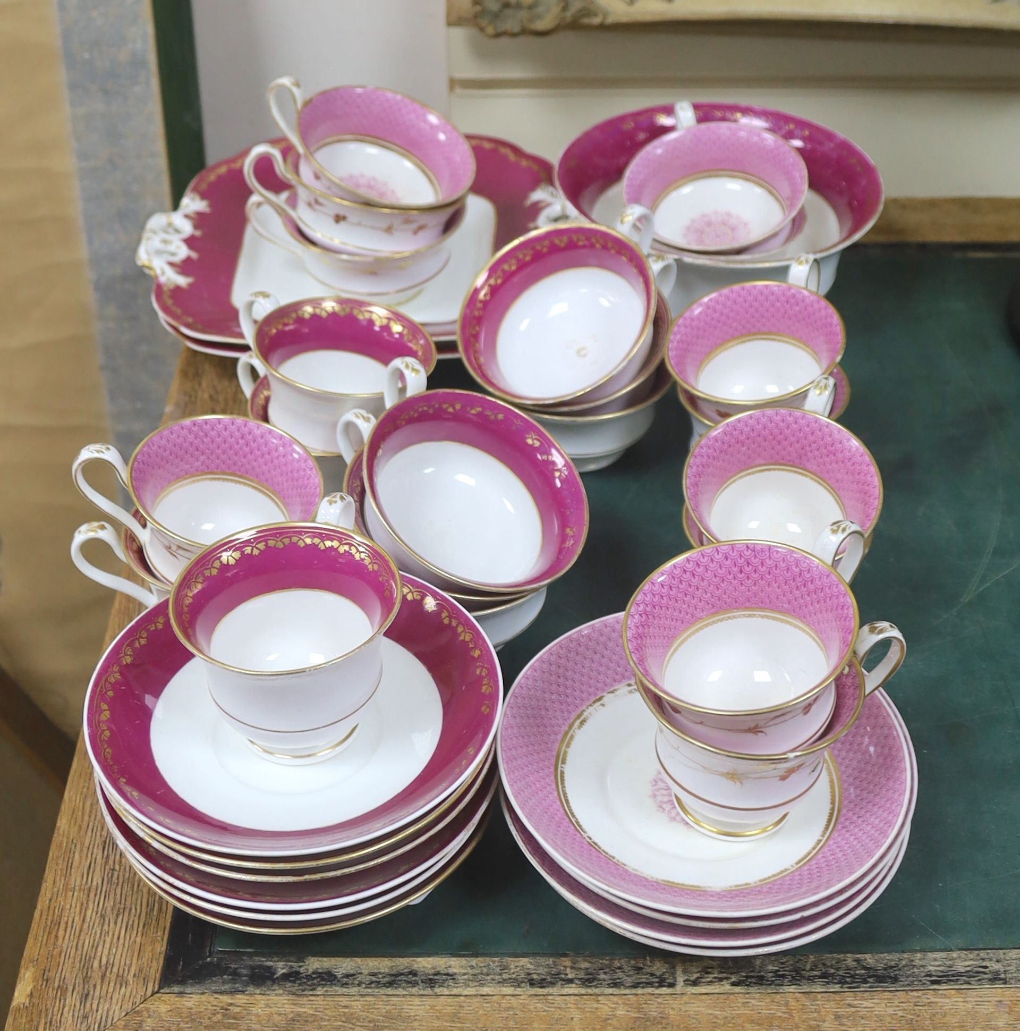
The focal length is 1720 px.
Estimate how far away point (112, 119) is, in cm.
92.6
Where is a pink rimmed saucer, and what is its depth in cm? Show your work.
Position in the image: (636, 808)
Edge pixels: (496, 740), (886, 852)
Apparent size = √((886 − 496)² + (852 − 740)²) = 406 px
True size ≈ 14.6 cm
Depth = focal length × true size ÷ apparent size = 1720 × 14.6 ÷ 406 = 61.9 cm
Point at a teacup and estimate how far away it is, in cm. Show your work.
Position in the image: (749, 642)
Edge pixels: (623, 628), (901, 659)
Apparent size = √((901 − 623)² + (659 − 628)²) = 280 px
True size ≈ 10.0 cm
Depth = focal length × true size ÷ apparent size = 1720 × 10.0 ÷ 280 = 61.4 cm
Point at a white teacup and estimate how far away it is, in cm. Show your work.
Position in the image: (207, 486)
Edge pixels: (85, 496), (321, 473)
Apparent size = √((321 − 85)² + (496 − 473)²) = 237 px
True size ≈ 9.6 cm
Depth = focal length × true size ÷ apparent size = 1720 × 9.6 ÷ 237 = 69.7 cm
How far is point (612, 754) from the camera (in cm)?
64.4
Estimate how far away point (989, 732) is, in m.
0.681
